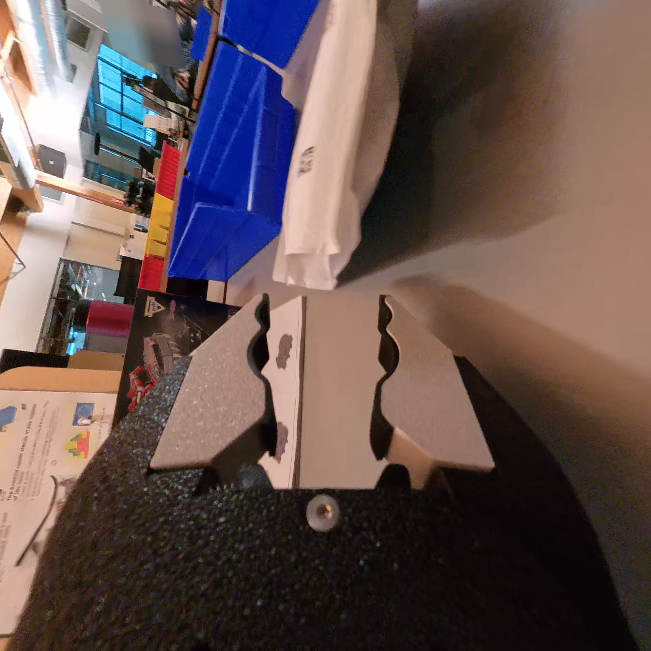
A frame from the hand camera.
### Which is nearer to us in this shot, the surface at x=633, y=278 or the surface at x=466, y=143?
From the camera's viewpoint, the closer of the surface at x=633, y=278 and the surface at x=466, y=143 is the surface at x=633, y=278.

### Which one is closer to the lens, the surface at x=424, y=36 or the surface at x=218, y=18, in this image?
Between the surface at x=218, y=18 and the surface at x=424, y=36, the nearer to the camera turns out to be the surface at x=424, y=36.

### What's the as-the-crow-flies distance from the surface at x=424, y=36 to the surface at x=182, y=189 in cm?
In the real scene, the surface at x=424, y=36 and the surface at x=182, y=189 are separated by 49.5 centimetres, point to point.

